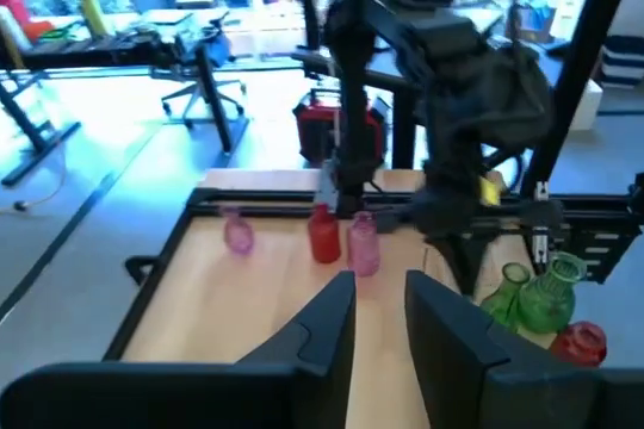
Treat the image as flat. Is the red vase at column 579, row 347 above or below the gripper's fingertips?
below
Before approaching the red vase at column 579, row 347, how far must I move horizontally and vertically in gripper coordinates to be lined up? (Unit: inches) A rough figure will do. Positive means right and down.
(10, 9)
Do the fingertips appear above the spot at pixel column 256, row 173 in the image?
no
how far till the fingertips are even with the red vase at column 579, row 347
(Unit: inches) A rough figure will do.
11
